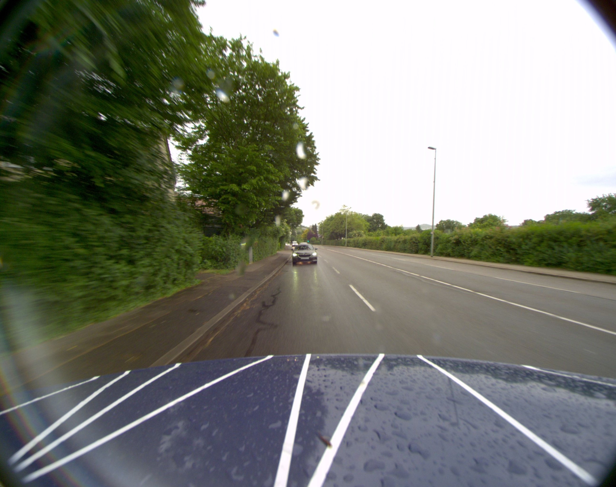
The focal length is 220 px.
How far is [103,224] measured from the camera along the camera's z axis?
4.03 m

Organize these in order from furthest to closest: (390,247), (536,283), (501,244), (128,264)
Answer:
(390,247)
(501,244)
(536,283)
(128,264)

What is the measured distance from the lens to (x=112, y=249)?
4.06 metres

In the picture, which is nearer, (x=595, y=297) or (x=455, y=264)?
(x=595, y=297)

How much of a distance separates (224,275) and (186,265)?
124 inches

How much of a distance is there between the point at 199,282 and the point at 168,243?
10.4ft

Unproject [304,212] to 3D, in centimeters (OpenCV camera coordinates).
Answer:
(-112, -773, 4985)

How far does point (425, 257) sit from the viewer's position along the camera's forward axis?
22.3 metres

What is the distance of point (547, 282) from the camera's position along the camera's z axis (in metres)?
9.16

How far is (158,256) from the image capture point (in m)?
5.16

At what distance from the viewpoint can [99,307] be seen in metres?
3.86

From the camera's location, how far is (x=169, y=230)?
16.1 ft

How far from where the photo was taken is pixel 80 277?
3484mm

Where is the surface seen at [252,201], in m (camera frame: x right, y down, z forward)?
(-3.23, -2.54, 12.26)

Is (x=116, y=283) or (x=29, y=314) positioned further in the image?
(x=116, y=283)

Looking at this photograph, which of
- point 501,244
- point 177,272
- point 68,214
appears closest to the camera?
point 68,214

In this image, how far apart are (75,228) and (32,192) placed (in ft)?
2.24

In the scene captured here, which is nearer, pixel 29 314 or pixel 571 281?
pixel 29 314

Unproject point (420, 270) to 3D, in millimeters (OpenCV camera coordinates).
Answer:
(6215, 1387, 12065)

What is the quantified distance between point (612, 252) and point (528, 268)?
11.1 feet

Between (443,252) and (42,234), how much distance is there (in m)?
25.0

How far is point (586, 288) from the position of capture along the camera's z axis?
7955 millimetres

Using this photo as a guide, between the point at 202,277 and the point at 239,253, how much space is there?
9.49 ft
